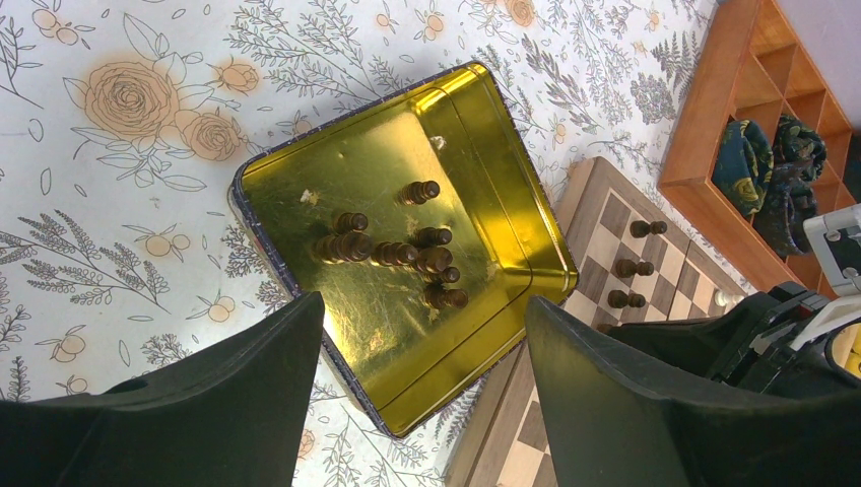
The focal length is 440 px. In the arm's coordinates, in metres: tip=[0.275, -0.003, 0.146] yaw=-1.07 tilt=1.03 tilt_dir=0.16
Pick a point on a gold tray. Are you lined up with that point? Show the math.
Gold tray: pixel (410, 352)
Spot straight below the gripper: (321, 292)
Offset right in the image: about 0.059 m
Offset up in the image: about -0.042 m
Image right, in the arm's axes = (cos(yaw), sin(yaw)) = (cos(-1.07), sin(-1.07)) = (0.480, -0.877)
Image up, in the arm's axes = (-sin(yaw), cos(yaw)) = (0.877, 0.480)
Move = offset right * image right + offset up * image up = 0.059 * (0.480, -0.877) + (-0.042) * (0.877, 0.480) = (-0.009, -0.072) m
Target = tip + move = (0.275, -0.003) + (-0.009, -0.072) = (0.266, -0.075) m
Length of the move = sqrt((-0.009)^2 + (-0.072)^2) = 0.073 m
Lined up (within 0.02 m)? 0.073 >= 0.02, so no
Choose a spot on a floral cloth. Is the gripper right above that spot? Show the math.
Floral cloth: pixel (156, 86)
Spot straight below the gripper: (321, 292)
Offset right in the image: about -0.091 m
Offset up in the image: about 0.110 m
Image right, in the arm's axes = (cos(yaw), sin(yaw)) = (cos(-1.07), sin(-1.07)) = (0.480, -0.877)
Image up, in the arm's axes = (-sin(yaw), cos(yaw)) = (0.877, 0.480)
Move = offset right * image right + offset up * image up = -0.091 * (0.480, -0.877) + 0.110 * (0.877, 0.480) = (0.053, 0.133) m
Target = tip + move = (0.275, -0.003) + (0.053, 0.133) = (0.328, 0.130) m
Length of the move = sqrt(0.053^2 + 0.133^2) = 0.143 m
Lined up (within 0.02 m)? 0.143 >= 0.02, so no
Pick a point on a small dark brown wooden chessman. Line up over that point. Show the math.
Small dark brown wooden chessman: pixel (644, 228)
Spot straight below the gripper: (321, 292)
Offset right in the image: about 0.267 m
Offset up in the image: about 0.050 m
Image right, in the arm's axes = (cos(yaw), sin(yaw)) = (cos(-1.07), sin(-1.07)) = (0.480, -0.877)
Image up, in the arm's axes = (-sin(yaw), cos(yaw)) = (0.877, 0.480)
Move = offset right * image right + offset up * image up = 0.267 * (0.480, -0.877) + 0.050 * (0.877, 0.480) = (0.172, -0.210) m
Target = tip + move = (0.275, -0.003) + (0.172, -0.210) = (0.447, -0.213) m
Length of the move = sqrt(0.172^2 + (-0.210)^2) = 0.271 m
Lined up before moving (within 0.02 m)? 0.271 >= 0.02, so no
